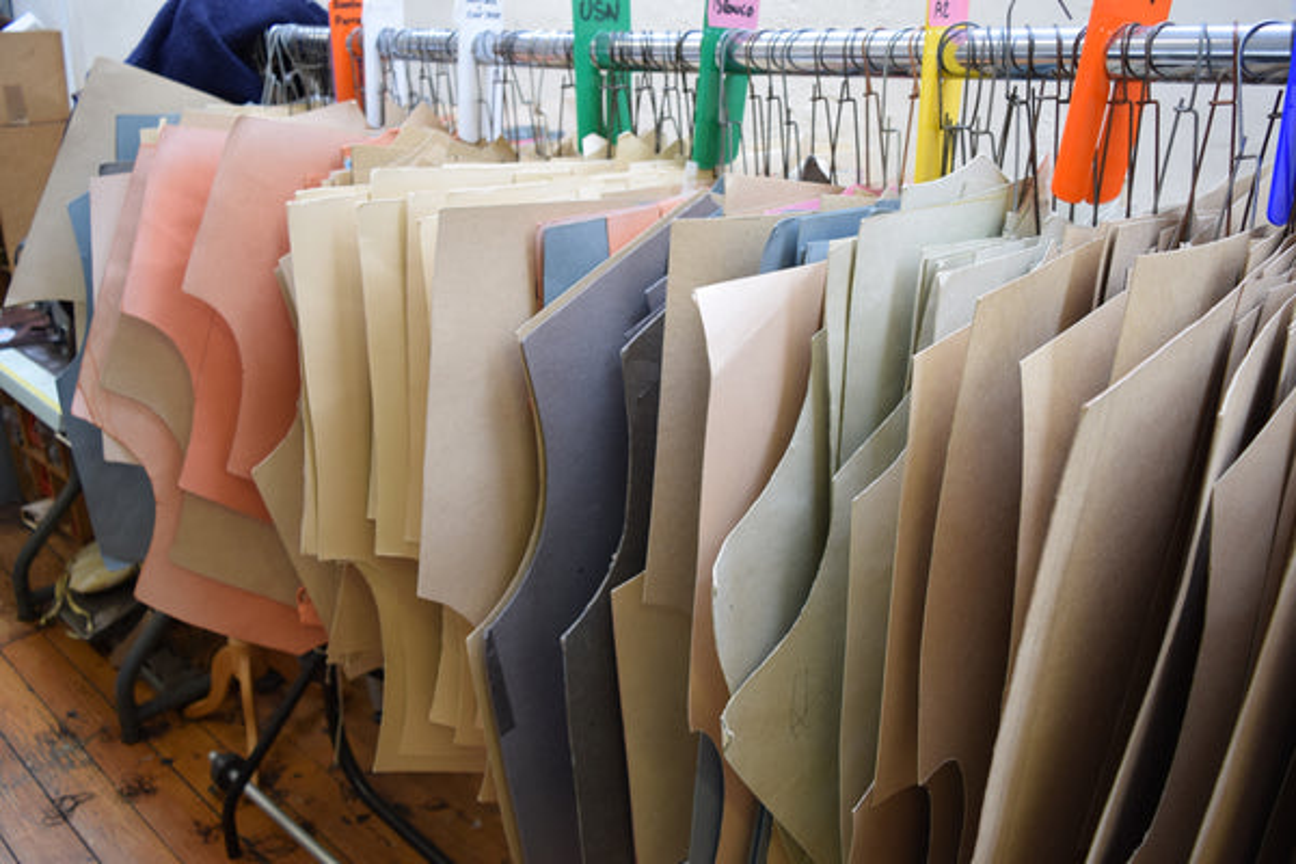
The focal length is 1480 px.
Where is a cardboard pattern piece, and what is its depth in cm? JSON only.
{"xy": [983, 525], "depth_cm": 155.9}
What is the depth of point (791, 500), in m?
1.673
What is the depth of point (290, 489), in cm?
223.2
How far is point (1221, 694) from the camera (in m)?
1.433
